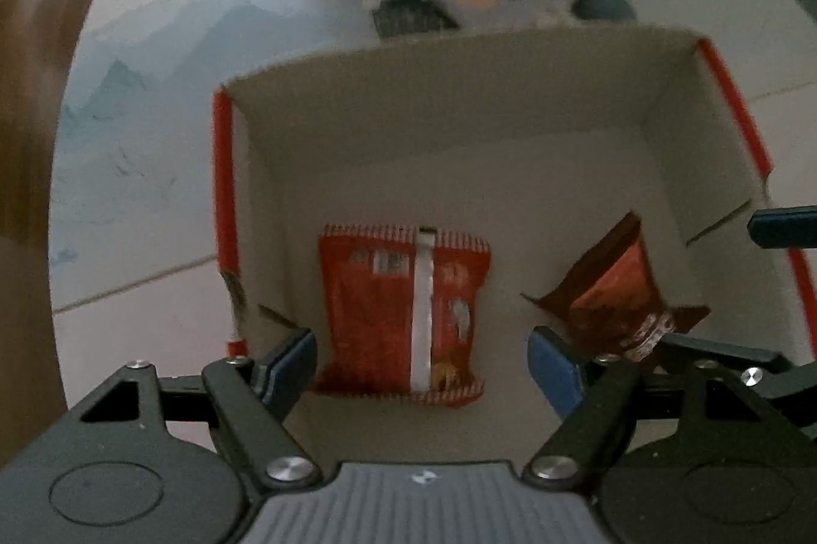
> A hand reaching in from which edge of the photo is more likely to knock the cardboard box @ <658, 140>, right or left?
right
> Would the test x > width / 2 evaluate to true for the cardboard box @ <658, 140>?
yes
